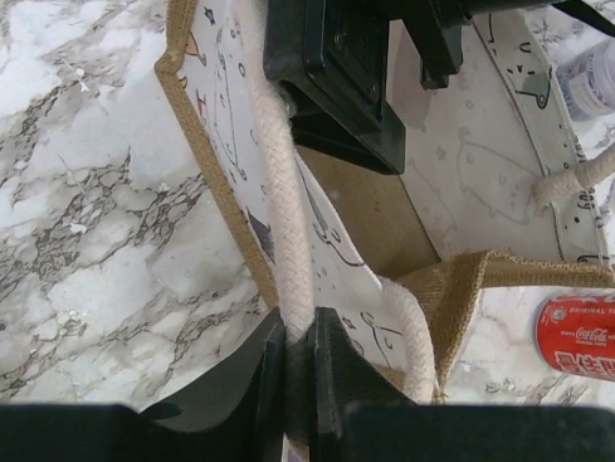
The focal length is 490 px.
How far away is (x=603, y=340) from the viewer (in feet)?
1.077

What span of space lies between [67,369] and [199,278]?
9.1 cm

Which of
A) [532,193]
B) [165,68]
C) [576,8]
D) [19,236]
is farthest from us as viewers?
[165,68]

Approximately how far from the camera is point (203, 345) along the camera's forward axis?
12.24 inches

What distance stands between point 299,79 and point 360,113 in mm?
27

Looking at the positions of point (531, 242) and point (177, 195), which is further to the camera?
point (177, 195)

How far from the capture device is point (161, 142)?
0.319 metres

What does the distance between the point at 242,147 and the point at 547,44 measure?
0.339m

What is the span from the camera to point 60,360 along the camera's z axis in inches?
11.20

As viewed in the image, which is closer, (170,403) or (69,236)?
(170,403)

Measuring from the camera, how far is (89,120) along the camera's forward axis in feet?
1.005

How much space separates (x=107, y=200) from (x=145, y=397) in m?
0.121

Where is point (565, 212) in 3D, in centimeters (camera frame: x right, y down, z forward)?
(12.3, -0.9, 23.1)

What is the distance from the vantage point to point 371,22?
0.146m

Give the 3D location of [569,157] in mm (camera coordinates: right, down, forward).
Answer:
(123, -34, 228)

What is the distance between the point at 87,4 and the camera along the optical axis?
31.5 centimetres

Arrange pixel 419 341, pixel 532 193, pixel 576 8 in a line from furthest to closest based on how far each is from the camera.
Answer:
pixel 532 193
pixel 576 8
pixel 419 341

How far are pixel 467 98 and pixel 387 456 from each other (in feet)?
0.808

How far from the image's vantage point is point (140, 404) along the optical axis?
0.967 feet

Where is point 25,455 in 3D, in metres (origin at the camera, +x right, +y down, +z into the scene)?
(-0.018, 0.015, 0.032)

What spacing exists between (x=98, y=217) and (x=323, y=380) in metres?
0.251

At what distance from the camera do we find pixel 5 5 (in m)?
0.300
